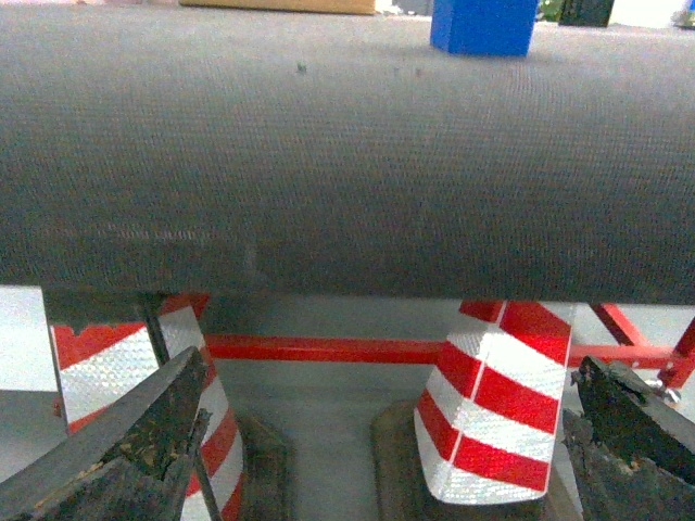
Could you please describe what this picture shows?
A wide dark grey surface with a blue object and a tan object near its far edge fills the upper part of the view, with red-and-white striped shapes, a red bar and dark gripper parts below it.
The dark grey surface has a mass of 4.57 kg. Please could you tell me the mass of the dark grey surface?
4.57 kg
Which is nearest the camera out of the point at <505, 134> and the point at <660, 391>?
the point at <505, 134>
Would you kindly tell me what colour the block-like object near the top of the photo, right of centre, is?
It is blue.
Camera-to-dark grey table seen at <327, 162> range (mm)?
about 142 millimetres
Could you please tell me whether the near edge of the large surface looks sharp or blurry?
The near edge of the large surface looks soft and blurry.
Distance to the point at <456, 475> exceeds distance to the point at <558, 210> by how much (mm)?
about 546 millimetres
